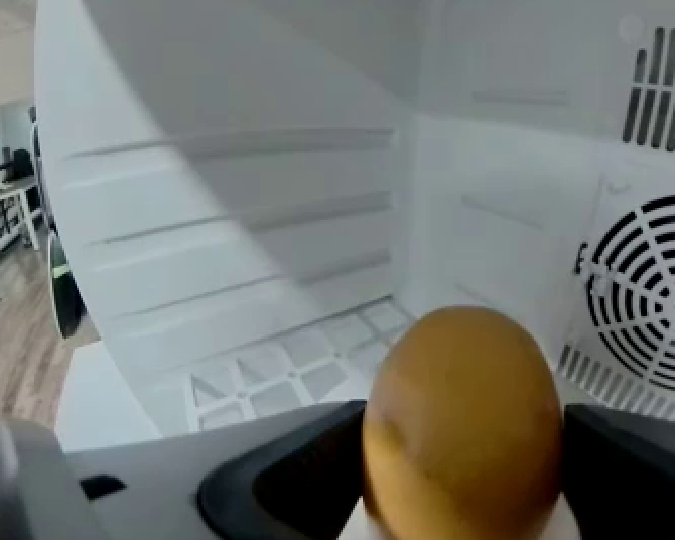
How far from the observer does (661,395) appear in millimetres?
72

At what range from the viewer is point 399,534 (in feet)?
0.218

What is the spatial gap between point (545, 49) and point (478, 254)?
11.6 cm

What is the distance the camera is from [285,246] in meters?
0.191

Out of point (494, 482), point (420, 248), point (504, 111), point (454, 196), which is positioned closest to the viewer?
point (494, 482)

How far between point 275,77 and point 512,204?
0.454 feet

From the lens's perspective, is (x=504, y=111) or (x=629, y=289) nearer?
(x=629, y=289)

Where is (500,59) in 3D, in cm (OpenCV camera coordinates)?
(7.2, -10.7, 11.6)

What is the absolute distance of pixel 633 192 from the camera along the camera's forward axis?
7.3cm

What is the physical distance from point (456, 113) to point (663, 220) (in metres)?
0.125

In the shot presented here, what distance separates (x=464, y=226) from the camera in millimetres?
168

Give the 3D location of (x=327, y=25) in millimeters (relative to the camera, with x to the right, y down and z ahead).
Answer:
(-15, -127, 139)

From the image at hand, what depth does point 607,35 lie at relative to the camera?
6.6 cm

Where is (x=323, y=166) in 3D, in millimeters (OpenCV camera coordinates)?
(-10, -60, 178)

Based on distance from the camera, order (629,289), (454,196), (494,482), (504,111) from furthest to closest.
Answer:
(454,196)
(504,111)
(629,289)
(494,482)

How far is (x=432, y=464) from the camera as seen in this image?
2.43 inches

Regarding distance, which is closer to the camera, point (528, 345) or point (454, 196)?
point (528, 345)

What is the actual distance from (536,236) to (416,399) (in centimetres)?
10.6

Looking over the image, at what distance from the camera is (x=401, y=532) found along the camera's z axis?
2.59 inches

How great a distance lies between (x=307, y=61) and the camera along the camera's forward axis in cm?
14.6

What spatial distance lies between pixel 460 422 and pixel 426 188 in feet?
0.522

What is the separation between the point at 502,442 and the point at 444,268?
0.481 ft

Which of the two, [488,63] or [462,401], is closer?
[462,401]
